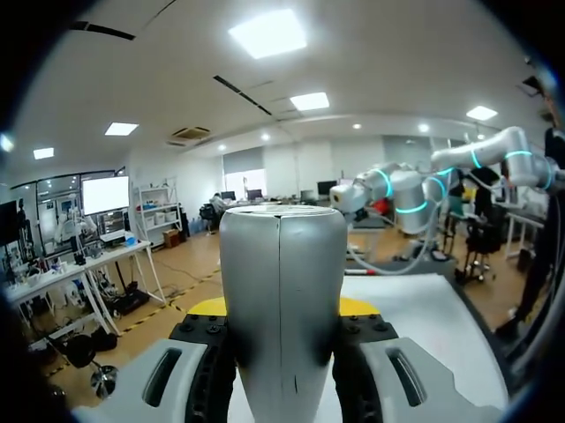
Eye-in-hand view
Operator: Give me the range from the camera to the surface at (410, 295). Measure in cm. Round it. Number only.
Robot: 46
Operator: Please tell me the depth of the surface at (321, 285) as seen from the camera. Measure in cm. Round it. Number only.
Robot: 7
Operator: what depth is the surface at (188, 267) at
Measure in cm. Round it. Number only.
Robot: 268
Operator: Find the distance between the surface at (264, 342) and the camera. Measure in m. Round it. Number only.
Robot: 0.06
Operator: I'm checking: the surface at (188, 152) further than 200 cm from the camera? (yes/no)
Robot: Yes.
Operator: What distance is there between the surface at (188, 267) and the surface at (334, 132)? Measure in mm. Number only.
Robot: 4405
